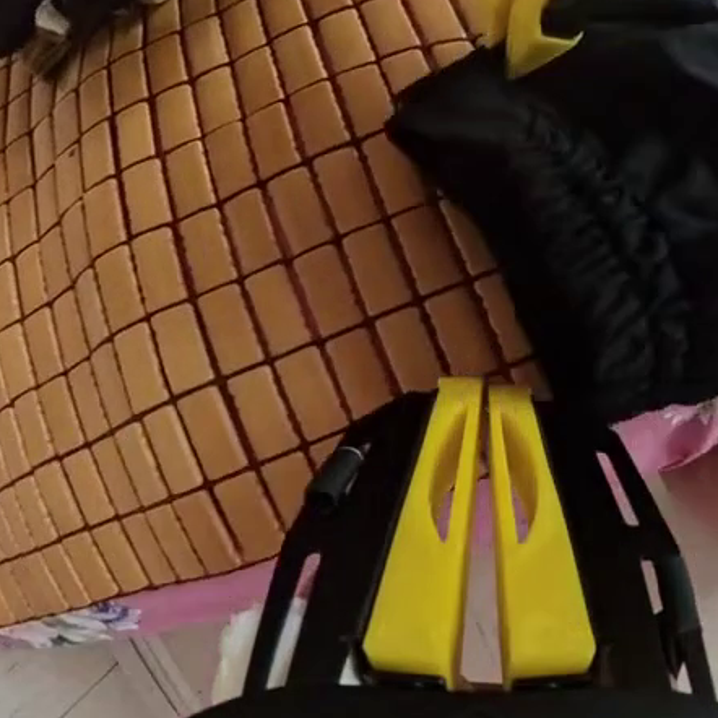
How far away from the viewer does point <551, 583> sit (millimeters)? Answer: 63 mm
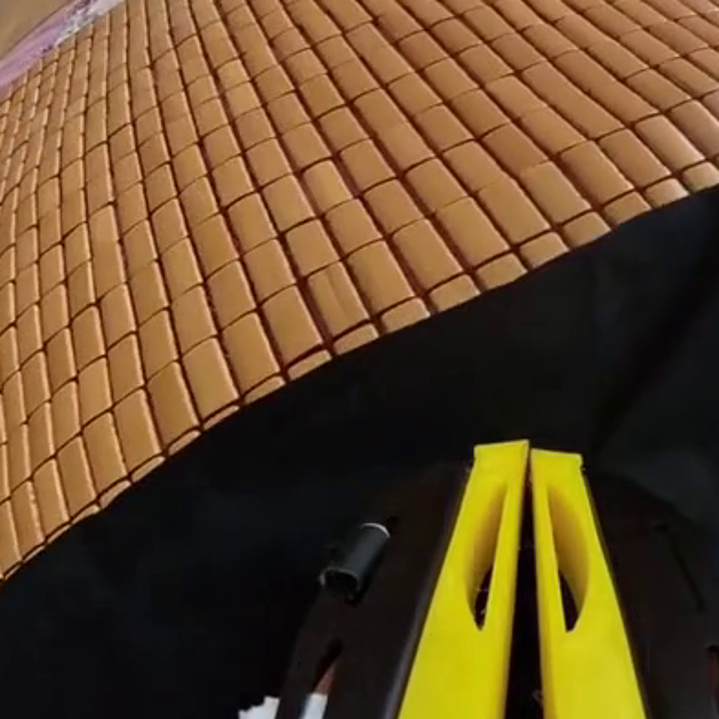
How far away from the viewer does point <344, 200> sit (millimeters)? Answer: 264 mm
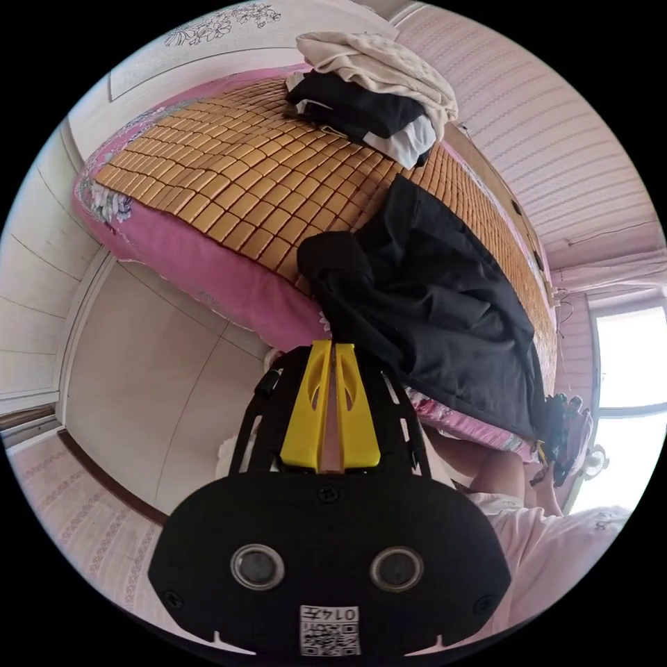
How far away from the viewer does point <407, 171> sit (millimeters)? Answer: 288 mm
